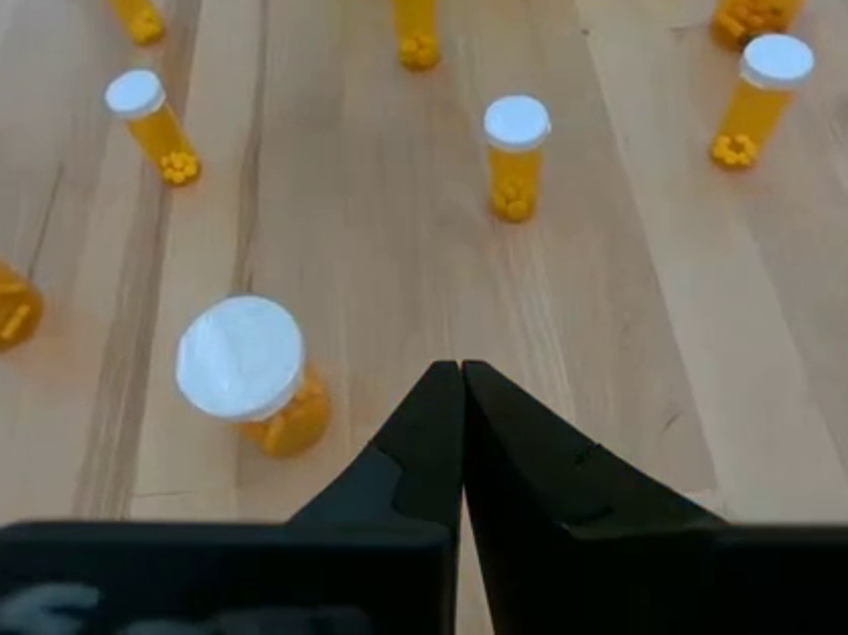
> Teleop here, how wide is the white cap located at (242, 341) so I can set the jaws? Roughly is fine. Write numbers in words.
forty-five millimetres
